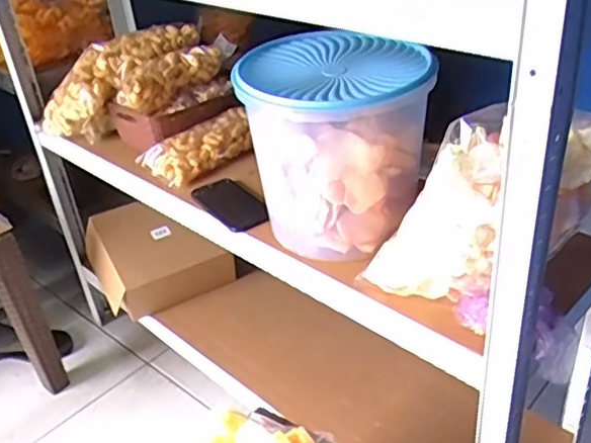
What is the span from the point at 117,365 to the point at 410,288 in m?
1.047

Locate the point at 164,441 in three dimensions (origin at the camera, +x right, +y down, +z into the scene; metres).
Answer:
(-0.286, 0.480, 1.364)

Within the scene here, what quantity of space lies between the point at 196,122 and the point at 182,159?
11.3cm

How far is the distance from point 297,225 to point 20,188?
4.008 ft

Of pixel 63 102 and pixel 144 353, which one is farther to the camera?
pixel 144 353

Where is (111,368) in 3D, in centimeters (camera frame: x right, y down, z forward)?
(-45.6, 36.6, 155.7)

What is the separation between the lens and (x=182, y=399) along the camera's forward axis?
1463mm

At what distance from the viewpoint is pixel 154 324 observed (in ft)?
4.518

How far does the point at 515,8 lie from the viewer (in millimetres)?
476

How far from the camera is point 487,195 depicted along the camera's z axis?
590 millimetres

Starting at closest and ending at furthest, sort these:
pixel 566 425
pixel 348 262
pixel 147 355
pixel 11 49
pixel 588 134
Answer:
pixel 588 134 < pixel 348 262 < pixel 566 425 < pixel 11 49 < pixel 147 355

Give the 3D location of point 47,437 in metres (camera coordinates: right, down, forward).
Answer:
(-0.547, 0.476, 1.384)

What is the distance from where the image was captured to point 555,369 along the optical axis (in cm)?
68.6

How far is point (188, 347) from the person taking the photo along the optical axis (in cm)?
131.2

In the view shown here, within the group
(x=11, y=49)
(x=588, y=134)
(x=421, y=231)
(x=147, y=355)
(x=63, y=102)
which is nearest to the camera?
(x=588, y=134)

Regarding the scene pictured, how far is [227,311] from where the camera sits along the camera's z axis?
1.325m

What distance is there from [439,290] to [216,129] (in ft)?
1.974

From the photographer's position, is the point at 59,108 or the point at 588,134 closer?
the point at 588,134

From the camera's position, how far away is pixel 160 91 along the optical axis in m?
1.144

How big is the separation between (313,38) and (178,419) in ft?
3.037

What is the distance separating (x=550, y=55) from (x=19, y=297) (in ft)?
3.918

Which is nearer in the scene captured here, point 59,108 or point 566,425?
point 566,425

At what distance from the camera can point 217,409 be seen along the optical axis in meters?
1.392
